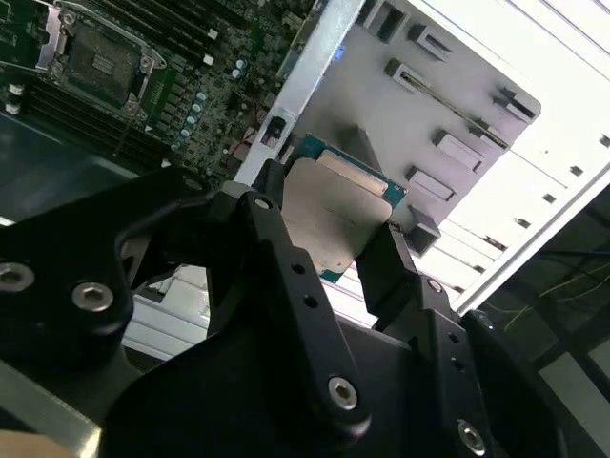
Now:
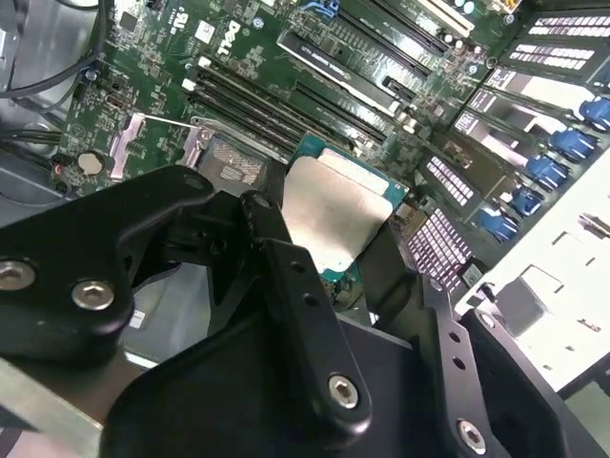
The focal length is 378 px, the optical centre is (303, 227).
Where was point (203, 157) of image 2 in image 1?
[72, 44]
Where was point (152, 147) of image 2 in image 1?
[22, 33]
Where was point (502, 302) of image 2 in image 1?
hidden
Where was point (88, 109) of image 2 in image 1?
out of view
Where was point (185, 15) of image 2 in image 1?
out of view
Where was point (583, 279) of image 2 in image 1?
[478, 190]
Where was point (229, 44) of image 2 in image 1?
out of view
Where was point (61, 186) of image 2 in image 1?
out of view
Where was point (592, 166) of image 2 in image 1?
out of view
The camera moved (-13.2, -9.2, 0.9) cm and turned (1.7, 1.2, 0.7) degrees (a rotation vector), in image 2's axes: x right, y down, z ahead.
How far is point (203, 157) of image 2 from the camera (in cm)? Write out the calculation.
Same point in image 1: (72, 44)
Lens distortion: small
With the camera's turn undone = (72, 44) rotated by (-1.7, -1.2, -0.7) degrees = (62, 58)
Disparity in x = 62 - 203 = -141 px
Pixels from centre = 62 - 303 = -241 px
Depth = (focal length * move right - pixels from centre * move ahead) / disparity = (378 * (-13.2) - (-241) * 0.9) / (-141) = (-4989.6 - (-216.9)) / (-141) = -4772.7 / (-141) = 33.8 cm
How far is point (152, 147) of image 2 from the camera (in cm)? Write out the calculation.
Same point in image 1: (22, 33)
Lens distortion: small
With the camera's turn undone = (22, 33) rotated by (-1.7, -1.2, -0.7) degrees = (11, 47)
Disparity in x = 11 - 152 = -141 px
Pixels from centre = 11 - 303 = -292 px
Depth = (focal length * move right - pixels from centre * move ahead) / disparity = (378 * (-13.2) - (-292) * 0.9) / (-141) = (-4989.6 - (-262.8)) / (-141) = -4726.8 / (-141) = 33.5 cm
